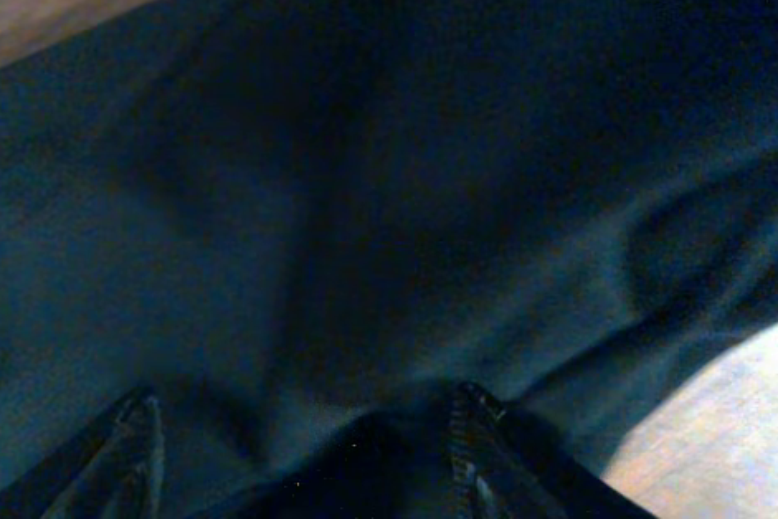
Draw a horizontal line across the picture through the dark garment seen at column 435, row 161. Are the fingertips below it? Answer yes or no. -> yes
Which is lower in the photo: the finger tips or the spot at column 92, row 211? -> the finger tips
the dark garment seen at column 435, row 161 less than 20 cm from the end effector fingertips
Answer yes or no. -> yes
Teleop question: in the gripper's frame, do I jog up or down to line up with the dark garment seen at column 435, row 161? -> up
